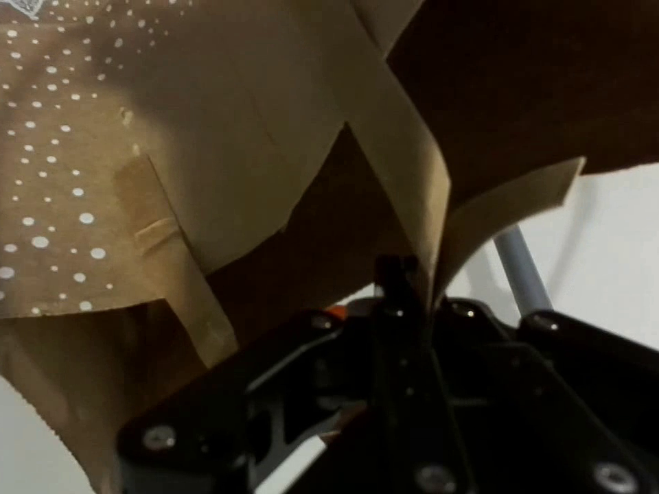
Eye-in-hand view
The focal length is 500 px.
Operator: Checking: how far is the spot at pixel x=653, y=274 from my camera right now?
Robot: Close to 0.614 m.
Operator: camera to the spot at pixel x=494, y=302 distance pls
Robot: That's 0.624 m.
Operator: distance from the spot at pixel x=581, y=457 to the spot at pixel x=602, y=319?
Robot: Somewhere around 0.587 m.
Operator: What is the depth value of the spot at pixel x=581, y=457?
Robot: Its depth is about 0.074 m.
Operator: Is the spot at pixel x=327, y=449 nearer the camera than the spot at pixel x=602, y=319, or is it the reverse?
Robot: The spot at pixel x=327, y=449 is nearer.
